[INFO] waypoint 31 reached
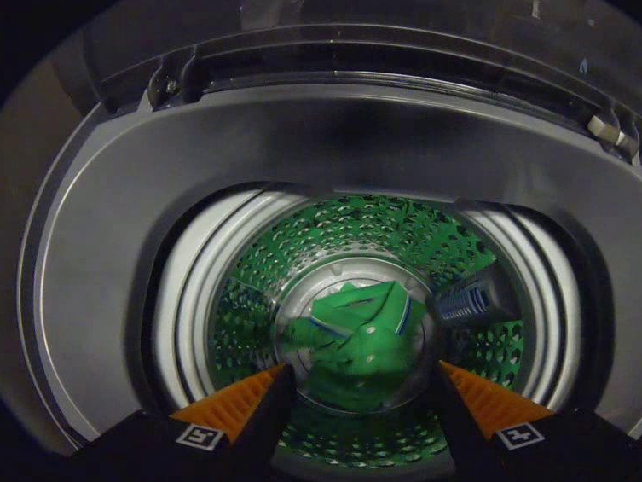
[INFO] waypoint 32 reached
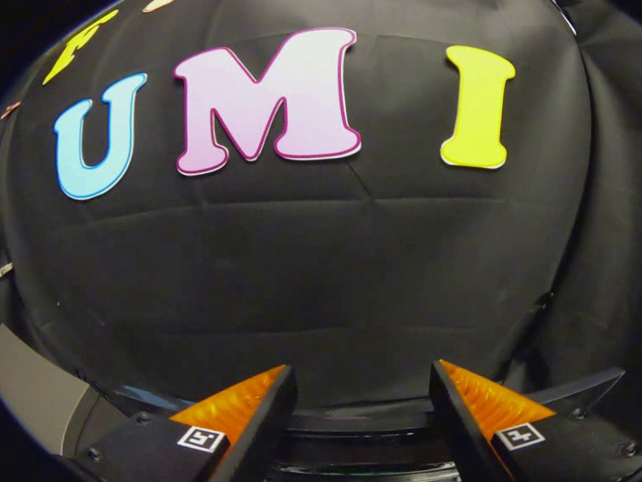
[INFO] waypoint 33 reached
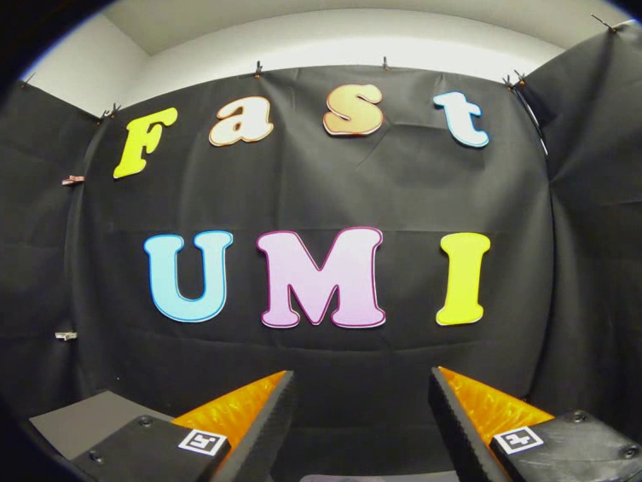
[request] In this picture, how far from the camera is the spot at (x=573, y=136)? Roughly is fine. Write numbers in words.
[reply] Fifty-four centimetres.
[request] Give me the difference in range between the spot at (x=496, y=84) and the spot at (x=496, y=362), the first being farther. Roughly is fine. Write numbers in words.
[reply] Fourteen centimetres.
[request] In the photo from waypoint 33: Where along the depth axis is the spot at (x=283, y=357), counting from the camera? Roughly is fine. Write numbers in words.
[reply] Seventy-two centimetres.
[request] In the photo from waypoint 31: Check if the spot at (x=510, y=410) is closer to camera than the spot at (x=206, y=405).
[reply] Yes.
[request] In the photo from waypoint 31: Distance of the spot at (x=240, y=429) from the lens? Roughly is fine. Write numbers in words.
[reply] Eight centimetres.
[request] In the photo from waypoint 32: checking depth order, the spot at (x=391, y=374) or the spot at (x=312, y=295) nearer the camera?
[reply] The spot at (x=312, y=295).
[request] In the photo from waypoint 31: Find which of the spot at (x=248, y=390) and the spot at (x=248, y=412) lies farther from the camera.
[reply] The spot at (x=248, y=390).
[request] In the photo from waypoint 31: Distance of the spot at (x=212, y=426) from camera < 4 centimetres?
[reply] No.
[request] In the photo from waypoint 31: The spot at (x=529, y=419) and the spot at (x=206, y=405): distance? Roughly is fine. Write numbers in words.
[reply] Fourteen centimetres.
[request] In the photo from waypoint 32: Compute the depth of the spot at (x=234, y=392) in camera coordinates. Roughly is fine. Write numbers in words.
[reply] Eleven centimetres.
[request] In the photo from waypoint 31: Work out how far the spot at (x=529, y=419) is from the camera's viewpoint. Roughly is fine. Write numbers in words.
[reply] Six centimetres.
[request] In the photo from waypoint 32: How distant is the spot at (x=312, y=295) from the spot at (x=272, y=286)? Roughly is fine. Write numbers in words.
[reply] Nine centimetres.
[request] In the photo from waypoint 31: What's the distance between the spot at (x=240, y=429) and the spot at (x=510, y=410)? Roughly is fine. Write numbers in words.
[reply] Eleven centimetres.
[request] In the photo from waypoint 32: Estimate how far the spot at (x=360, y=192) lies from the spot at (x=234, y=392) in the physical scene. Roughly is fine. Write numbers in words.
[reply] Forty-three centimetres.
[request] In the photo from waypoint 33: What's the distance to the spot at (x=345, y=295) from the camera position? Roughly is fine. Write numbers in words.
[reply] Seventy-two centimetres.
